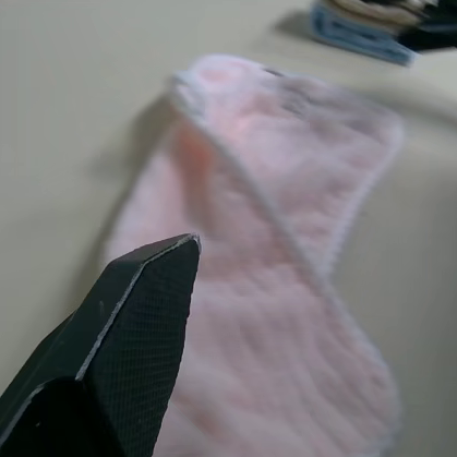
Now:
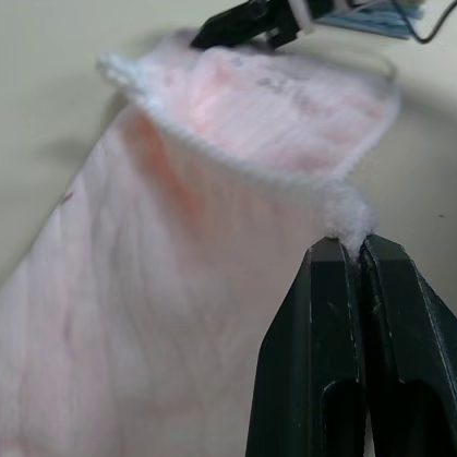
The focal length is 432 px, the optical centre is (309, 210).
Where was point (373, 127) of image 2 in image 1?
[383, 154]
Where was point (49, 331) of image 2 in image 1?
hidden
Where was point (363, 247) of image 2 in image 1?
on the gripper
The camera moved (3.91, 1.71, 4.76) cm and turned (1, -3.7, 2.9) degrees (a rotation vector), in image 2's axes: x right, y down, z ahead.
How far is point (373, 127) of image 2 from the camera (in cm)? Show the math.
Match in image 1: (383, 154)
Lens distortion: small
With the camera's turn undone = (383, 154) rotated by (-1, 3.7, -2.9) degrees = (409, 157)
Disparity in x = 409 − 373 = 36 px
Pixels from centre = 409 − 309 = 100 px
Depth = (focal length × move right − pixels from centre × move ahead) / disparity = (432 × 3.91 − 100 × 4.76) / 36 = (1689.12 − 476) / 36 = 1213.12 / 36 = 33.7 cm
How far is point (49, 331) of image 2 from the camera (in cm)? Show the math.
Match in image 1: hidden, so can't triangulate
Depth by eye ≈ 17.0 cm
